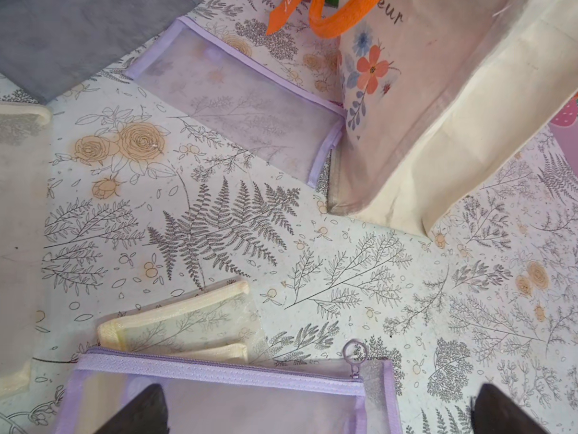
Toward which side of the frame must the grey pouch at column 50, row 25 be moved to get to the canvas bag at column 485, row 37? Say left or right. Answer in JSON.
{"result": "right"}
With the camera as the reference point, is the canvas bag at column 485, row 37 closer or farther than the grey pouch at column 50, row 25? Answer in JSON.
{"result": "closer"}
